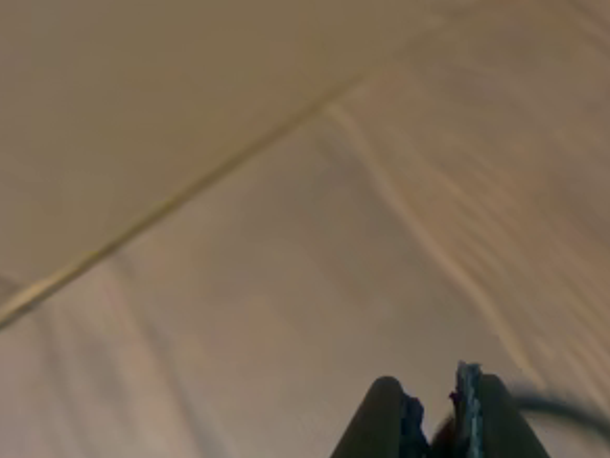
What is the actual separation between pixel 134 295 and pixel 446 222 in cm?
23.1

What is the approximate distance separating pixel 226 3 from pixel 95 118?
113mm

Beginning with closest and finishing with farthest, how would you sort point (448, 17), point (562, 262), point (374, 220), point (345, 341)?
point (562, 262)
point (345, 341)
point (374, 220)
point (448, 17)

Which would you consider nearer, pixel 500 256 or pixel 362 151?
pixel 500 256

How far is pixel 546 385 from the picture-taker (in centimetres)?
39.0

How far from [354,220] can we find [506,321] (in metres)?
0.132

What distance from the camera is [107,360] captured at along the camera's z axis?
1.674 feet

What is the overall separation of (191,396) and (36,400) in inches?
4.56

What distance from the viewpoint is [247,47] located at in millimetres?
479

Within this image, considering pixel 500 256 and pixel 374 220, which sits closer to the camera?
pixel 500 256

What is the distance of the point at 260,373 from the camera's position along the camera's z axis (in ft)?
1.518

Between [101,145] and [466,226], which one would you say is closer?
[466,226]

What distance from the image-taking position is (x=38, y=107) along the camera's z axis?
446mm

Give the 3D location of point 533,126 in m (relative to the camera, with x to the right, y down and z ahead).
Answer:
(0.165, -0.073, 0.467)

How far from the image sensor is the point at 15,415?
518 millimetres

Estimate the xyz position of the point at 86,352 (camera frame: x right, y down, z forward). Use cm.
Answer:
(-14.8, 8.5, 52.0)

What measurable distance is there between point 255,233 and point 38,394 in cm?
18.2

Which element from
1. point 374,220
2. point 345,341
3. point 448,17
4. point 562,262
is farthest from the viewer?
point 448,17

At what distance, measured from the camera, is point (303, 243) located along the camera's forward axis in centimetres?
49.4

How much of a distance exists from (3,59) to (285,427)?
0.271m

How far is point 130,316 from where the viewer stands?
20.48 inches

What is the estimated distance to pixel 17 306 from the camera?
0.557m

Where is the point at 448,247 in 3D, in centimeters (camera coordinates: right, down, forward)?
(9.7, 1.3, 45.1)
